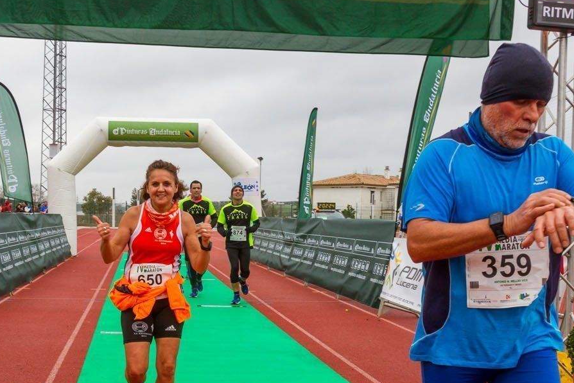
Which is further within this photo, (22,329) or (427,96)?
(427,96)

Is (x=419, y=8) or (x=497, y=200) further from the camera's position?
(x=419, y=8)

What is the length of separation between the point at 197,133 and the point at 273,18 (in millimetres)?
16507

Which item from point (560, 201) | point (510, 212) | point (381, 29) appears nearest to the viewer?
point (560, 201)

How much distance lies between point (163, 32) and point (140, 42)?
25 centimetres

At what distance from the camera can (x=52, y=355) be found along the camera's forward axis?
25.3ft

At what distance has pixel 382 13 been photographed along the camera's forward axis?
22.9 ft

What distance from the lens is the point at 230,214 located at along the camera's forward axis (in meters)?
12.5

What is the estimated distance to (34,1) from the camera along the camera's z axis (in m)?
6.45

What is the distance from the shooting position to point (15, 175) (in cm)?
2222

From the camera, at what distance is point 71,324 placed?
980 cm

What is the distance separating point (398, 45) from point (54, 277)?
11.9 metres

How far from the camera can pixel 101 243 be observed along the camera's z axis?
4.65m

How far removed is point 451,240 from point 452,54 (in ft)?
16.9

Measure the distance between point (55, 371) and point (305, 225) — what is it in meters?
11.0

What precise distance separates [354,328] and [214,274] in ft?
29.0

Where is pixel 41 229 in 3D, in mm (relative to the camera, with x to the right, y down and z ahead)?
(-6285, 956, 17768)

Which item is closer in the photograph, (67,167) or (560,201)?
(560,201)

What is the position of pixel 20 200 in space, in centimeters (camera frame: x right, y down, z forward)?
(-910, 31, 2366)

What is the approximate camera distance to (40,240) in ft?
57.2

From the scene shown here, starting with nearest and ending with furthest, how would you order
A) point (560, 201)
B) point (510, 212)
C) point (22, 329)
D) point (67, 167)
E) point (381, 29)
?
1. point (560, 201)
2. point (510, 212)
3. point (381, 29)
4. point (22, 329)
5. point (67, 167)

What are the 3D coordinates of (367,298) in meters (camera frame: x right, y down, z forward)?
(1.39, 1.86, 12.40)

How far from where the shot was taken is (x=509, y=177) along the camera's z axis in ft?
8.97
